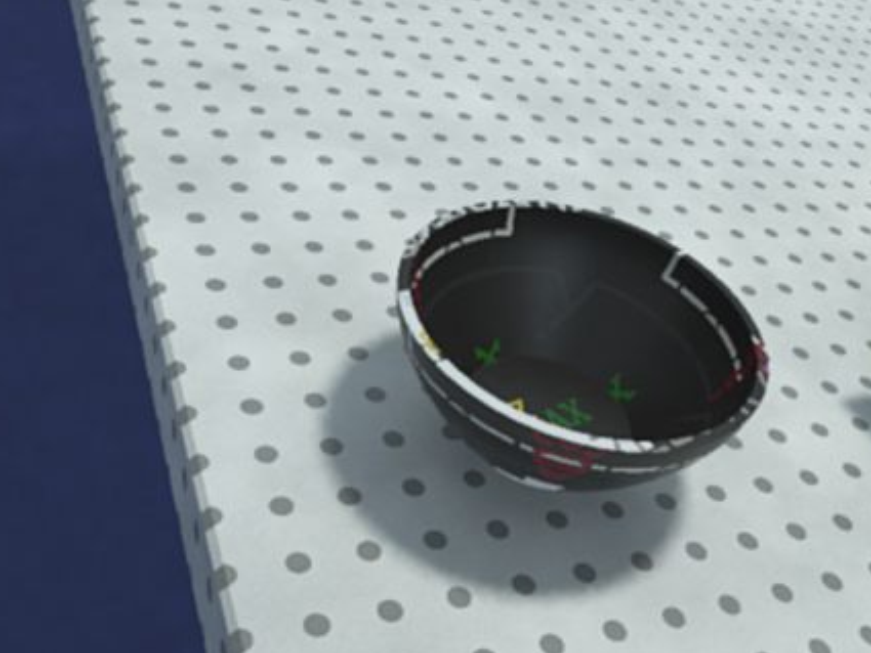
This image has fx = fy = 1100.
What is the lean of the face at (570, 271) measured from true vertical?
29 deg.
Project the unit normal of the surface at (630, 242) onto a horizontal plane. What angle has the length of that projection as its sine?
76 deg.
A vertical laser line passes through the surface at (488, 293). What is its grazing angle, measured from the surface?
35 deg.
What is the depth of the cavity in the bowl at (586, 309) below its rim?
4 centimetres.
